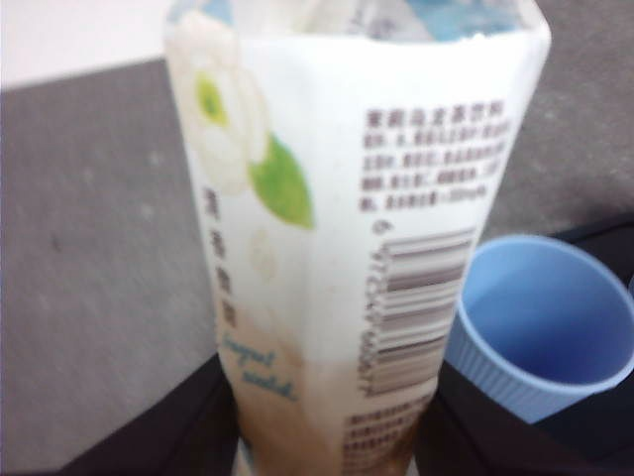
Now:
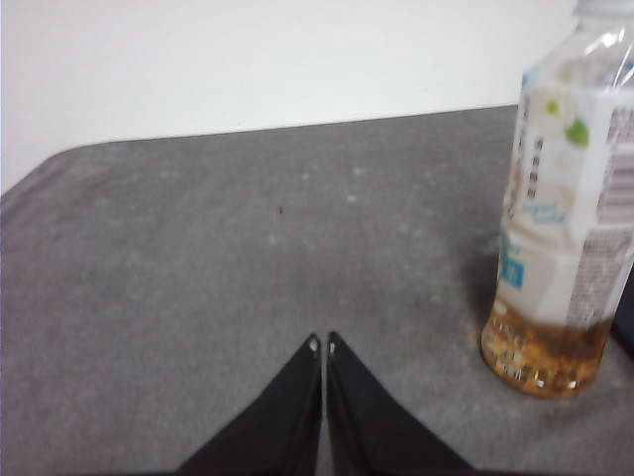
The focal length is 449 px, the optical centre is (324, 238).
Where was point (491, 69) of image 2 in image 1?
out of view
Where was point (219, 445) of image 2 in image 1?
on the gripper
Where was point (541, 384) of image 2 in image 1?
out of view
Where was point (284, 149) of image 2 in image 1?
[64, 126]
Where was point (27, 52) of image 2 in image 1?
out of view
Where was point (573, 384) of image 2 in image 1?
out of view
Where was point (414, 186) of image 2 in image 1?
hidden
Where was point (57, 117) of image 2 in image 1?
out of view
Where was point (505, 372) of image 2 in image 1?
out of view
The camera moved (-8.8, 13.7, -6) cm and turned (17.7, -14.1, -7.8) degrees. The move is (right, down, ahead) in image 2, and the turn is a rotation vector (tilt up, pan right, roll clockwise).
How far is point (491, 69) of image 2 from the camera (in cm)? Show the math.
In image 1: out of view, so can't triangulate
Depth ~ 66.3 cm
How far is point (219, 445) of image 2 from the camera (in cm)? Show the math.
In image 1: it moves with the camera, so can't triangulate
Depth ~ 7.3 cm
